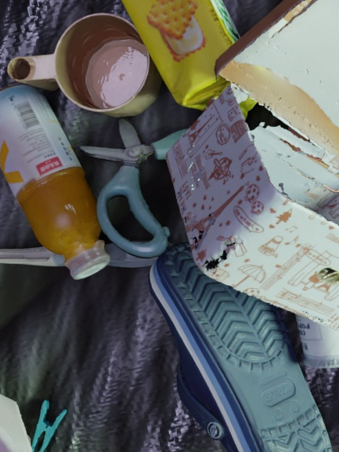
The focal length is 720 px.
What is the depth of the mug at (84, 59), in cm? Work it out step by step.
Edge pixels: (11, 59), (143, 112)
True size ≈ 13.0 cm
Size in pixels = √((143 − 11)² + (112 − 59)²) = 142 px
Depth = focal length × true size / size in pixels = 720 × 13.0 / 142 = 65.9 cm
